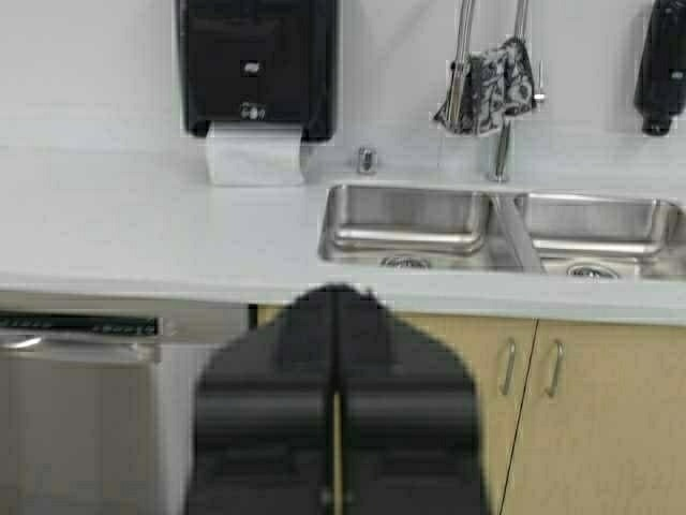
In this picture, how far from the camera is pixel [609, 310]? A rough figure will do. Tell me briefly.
1.1 m.
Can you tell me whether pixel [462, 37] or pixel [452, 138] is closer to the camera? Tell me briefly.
Pixel [462, 37], by the look of it.
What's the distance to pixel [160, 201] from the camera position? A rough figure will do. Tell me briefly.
Somewhere near 1.4 m.
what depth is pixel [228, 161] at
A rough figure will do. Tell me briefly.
Maybe 1.4 m.
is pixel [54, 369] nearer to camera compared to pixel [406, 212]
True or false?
true
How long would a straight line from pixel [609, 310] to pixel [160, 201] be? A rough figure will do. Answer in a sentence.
It comes to 0.8 m.
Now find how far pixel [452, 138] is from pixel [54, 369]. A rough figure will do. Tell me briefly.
Looks like 0.9 m.
